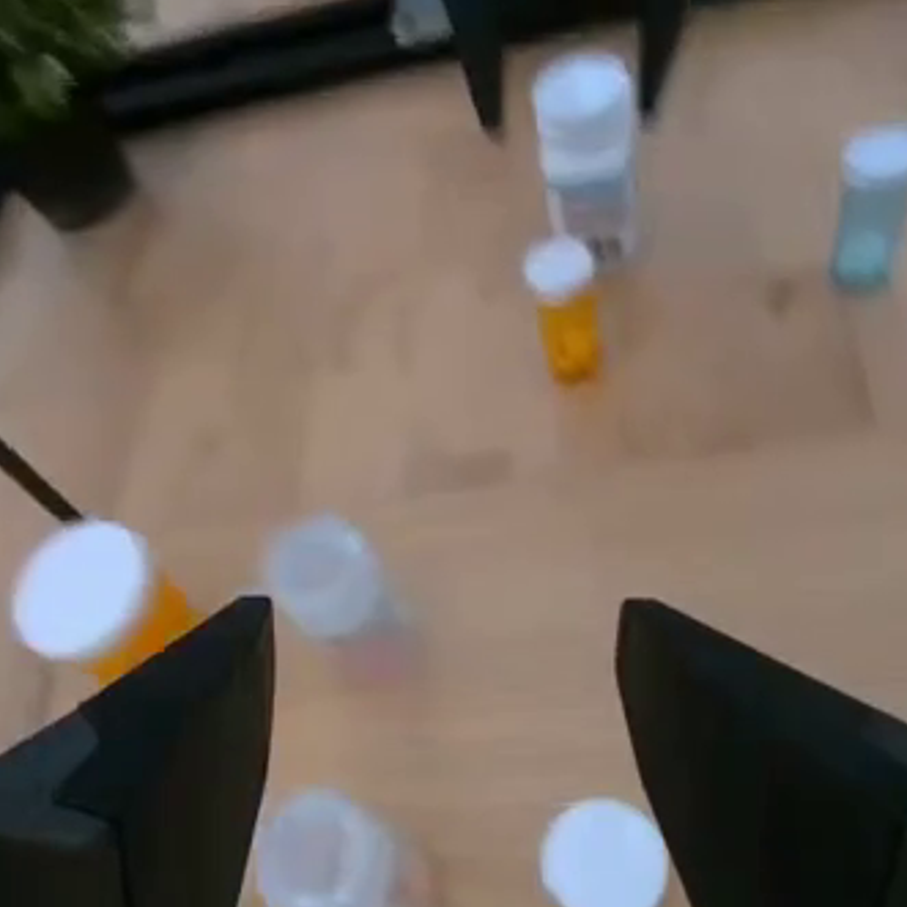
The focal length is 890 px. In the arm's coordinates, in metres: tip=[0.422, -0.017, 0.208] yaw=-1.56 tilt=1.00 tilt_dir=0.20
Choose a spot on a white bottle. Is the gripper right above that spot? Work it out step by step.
White bottle: at (585, 89)
Spot straight below the gripper: (550, 854)
Gap right in the image: about 0.047 m
Gap up in the image: about 0.286 m
Image right, in the arm's axes = (cos(yaw), sin(yaw)) = (cos(-1.56), sin(-1.56)) = (0.011, -1.000)
Image up, in the arm's axes = (-sin(yaw), cos(yaw)) = (1.000, 0.011)
Move = gap right * image right + gap up * image up = 0.047 * (0.011, -1.000) + 0.286 * (1.000, 0.011) = (0.287, -0.044) m
Goal = tip + move = (0.422, -0.017) + (0.287, -0.044) = (0.709, -0.061) m
Distance to move = sqrt(0.287^2 + (-0.044)^2) = 0.290 m
Lined up (within 0.02 m)? 0.290 >= 0.02, so no
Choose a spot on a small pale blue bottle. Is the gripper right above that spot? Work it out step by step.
Small pale blue bottle: at (889, 149)
Spot straight below the gripper: (550, 854)
Gap right in the image: about 0.147 m
Gap up in the image: about 0.238 m
Image right, in the arm's axes = (cos(yaw), sin(yaw)) = (cos(-1.56), sin(-1.56)) = (0.011, -1.000)
Image up, in the arm's axes = (-sin(yaw), cos(yaw)) = (1.000, 0.011)
Move = gap right * image right + gap up * image up = 0.147 * (0.011, -1.000) + 0.238 * (1.000, 0.011) = (0.240, -0.144) m
Goal = tip + move = (0.422, -0.017) + (0.240, -0.144) = (0.662, -0.161) m
Distance to move = sqrt(0.240^2 + (-0.144)^2) = 0.280 m
Lined up (within 0.02 m)? 0.280 >= 0.02, so no
